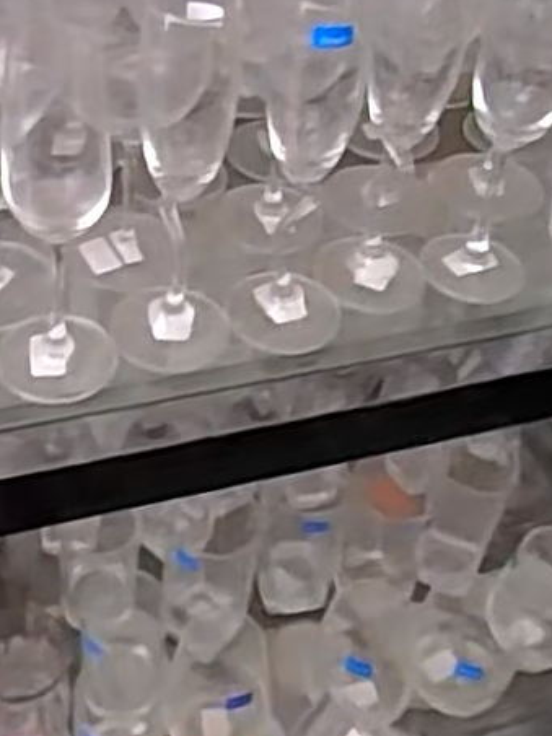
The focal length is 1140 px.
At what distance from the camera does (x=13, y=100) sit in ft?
1.953

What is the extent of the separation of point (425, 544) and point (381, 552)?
38mm

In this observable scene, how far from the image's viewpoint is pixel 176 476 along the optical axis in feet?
2.094

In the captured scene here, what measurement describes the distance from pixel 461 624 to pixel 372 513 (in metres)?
0.115

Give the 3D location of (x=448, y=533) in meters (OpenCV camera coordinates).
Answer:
(0.146, 0.137, 1.020)

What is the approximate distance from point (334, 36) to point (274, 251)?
8.54 inches

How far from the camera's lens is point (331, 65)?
2.204 ft

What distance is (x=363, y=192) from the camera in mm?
806

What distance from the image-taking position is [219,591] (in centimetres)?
94.1

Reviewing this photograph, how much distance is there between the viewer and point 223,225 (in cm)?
78.3

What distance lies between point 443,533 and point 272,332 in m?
0.383

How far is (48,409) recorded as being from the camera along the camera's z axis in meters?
0.635

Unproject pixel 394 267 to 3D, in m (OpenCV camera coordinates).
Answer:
(0.076, -0.066, 0.741)

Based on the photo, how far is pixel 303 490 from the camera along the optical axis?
101.2cm

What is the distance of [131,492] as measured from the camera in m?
0.633

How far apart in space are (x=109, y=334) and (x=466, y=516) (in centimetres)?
44.8

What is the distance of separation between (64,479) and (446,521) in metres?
0.486

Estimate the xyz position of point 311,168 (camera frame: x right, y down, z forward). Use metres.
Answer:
(0.020, -0.110, 0.623)
